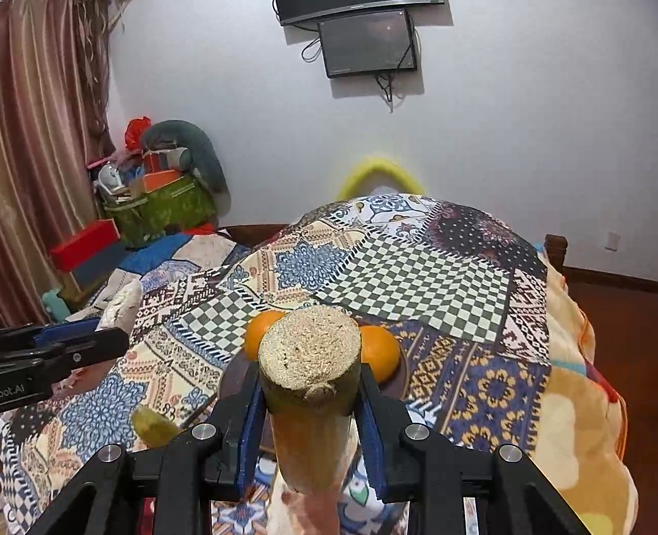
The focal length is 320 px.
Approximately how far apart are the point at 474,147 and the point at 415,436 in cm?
142.1

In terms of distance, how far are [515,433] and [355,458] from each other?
0.154 metres

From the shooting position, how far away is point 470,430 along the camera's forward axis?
0.759ft

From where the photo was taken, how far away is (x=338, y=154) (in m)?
1.450

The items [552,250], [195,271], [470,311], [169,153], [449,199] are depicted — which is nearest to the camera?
[470,311]

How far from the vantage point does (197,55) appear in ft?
4.432

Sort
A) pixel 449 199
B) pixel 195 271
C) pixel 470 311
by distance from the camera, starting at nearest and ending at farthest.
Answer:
pixel 470 311
pixel 195 271
pixel 449 199

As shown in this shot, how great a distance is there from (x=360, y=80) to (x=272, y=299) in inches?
46.79

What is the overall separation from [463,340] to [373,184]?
3.975ft

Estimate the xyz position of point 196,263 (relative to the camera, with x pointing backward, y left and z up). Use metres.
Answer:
(-0.990, 0.440, 0.020)

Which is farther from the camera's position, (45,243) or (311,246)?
(45,243)

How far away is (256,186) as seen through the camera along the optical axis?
1678 millimetres

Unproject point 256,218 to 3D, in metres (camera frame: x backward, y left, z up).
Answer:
(-1.792, 0.416, 0.287)

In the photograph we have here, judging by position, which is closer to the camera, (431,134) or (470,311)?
(470,311)

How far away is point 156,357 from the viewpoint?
13.73 inches

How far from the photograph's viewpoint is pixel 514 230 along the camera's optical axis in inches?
52.22

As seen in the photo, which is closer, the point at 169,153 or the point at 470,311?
the point at 470,311

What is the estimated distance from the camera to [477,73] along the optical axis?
103.6cm

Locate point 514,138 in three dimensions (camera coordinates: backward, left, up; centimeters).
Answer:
(-112.0, -81.0, 57.6)

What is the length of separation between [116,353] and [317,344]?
140mm

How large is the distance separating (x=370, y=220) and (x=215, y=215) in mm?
1480

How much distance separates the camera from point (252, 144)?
1553 mm

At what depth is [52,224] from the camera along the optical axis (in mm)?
1294
